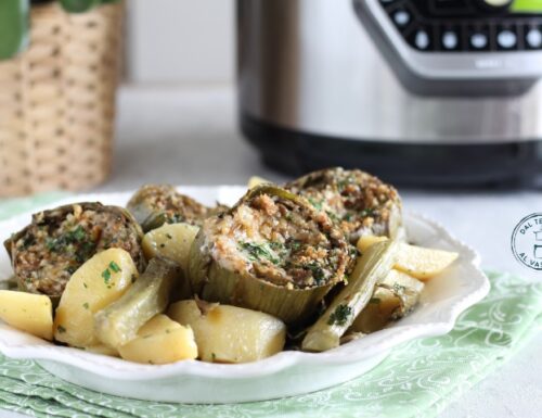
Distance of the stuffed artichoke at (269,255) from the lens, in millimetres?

Maybe 723 millimetres.

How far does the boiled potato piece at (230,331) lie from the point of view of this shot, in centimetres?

Somewhere near 70 centimetres.

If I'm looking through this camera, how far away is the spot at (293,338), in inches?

29 inches from the camera.

